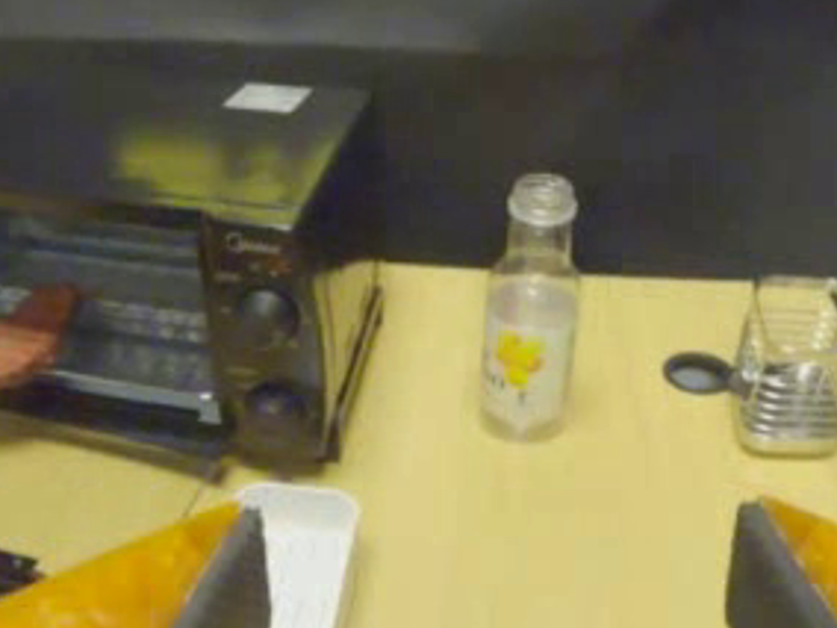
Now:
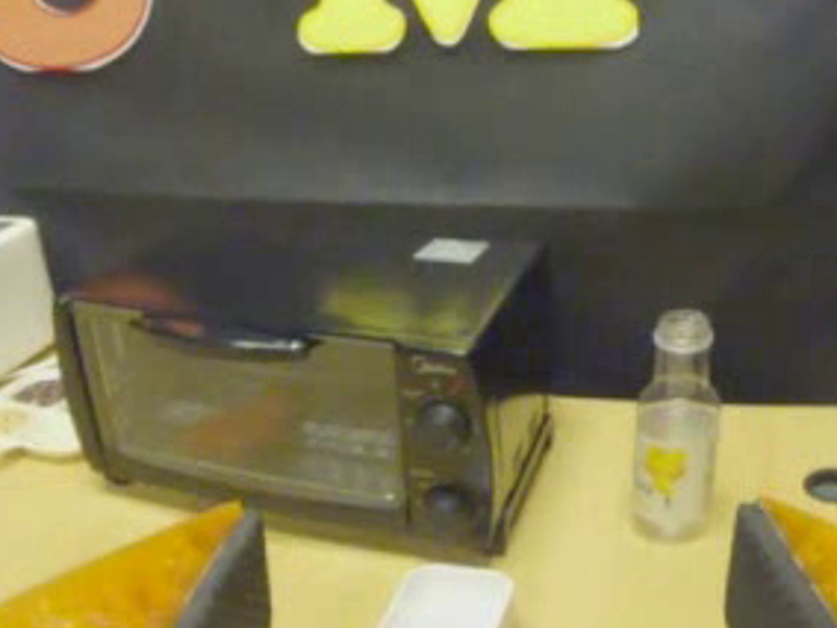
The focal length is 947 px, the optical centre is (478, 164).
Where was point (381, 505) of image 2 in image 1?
[196, 404]
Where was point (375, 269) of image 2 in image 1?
[181, 123]
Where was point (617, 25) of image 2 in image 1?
out of view
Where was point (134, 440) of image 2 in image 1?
out of view
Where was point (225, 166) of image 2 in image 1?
[9, 7]
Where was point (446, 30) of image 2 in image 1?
out of view
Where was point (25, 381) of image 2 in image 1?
out of view
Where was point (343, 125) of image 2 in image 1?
out of view
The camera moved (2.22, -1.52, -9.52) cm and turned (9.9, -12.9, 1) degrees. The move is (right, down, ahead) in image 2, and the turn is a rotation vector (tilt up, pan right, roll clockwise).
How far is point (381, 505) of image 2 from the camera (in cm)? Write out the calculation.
Same point in image 1: (196, 404)
Lens distortion: too large to triangulate
Depth ≈ 60.6 cm
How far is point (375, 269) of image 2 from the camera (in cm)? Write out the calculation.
Same point in image 1: (181, 123)
Lens distortion: too large to triangulate
Depth ≈ 71.9 cm
